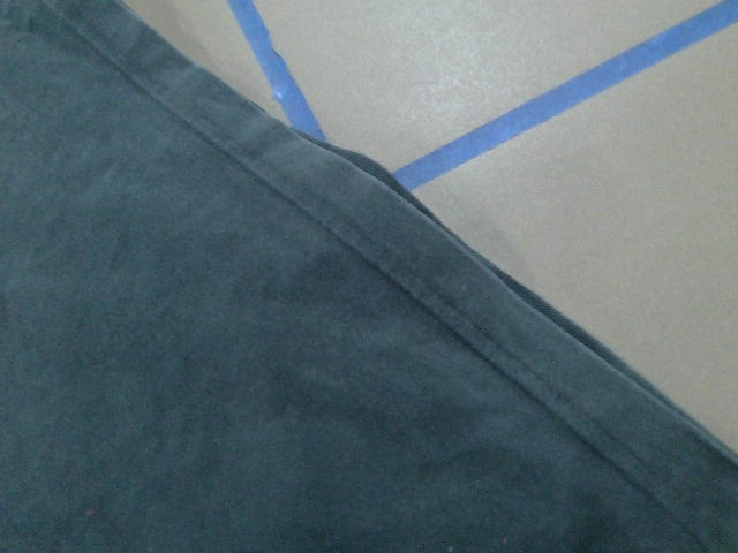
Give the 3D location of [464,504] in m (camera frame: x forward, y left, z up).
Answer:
(0.149, -0.026, -0.064)

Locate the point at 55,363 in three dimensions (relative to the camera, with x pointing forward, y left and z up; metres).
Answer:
(0.189, 0.112, -0.032)

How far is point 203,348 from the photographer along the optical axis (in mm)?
177

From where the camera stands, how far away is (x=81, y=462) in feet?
0.580

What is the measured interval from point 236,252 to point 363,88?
81mm

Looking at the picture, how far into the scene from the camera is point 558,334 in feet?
0.517

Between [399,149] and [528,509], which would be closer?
[528,509]

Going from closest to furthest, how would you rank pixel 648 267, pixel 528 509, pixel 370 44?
1. pixel 528 509
2. pixel 648 267
3. pixel 370 44

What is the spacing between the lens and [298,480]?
0.525 feet

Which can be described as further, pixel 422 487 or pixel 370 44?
pixel 370 44

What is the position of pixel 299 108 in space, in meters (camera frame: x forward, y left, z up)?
(0.210, 0.028, 0.065)

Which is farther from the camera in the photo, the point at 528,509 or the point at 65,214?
the point at 65,214

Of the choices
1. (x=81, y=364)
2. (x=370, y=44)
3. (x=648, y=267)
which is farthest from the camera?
(x=370, y=44)

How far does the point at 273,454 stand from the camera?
164 millimetres

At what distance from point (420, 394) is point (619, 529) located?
0.205 feet

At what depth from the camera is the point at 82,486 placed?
0.175m

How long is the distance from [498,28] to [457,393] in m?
0.139

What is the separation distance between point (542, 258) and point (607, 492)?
71 millimetres

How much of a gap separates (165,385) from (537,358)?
120mm

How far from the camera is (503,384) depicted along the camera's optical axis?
15.6cm

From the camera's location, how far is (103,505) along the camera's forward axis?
6.76 inches

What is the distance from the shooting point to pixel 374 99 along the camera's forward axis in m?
0.204

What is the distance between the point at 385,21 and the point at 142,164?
11.2cm
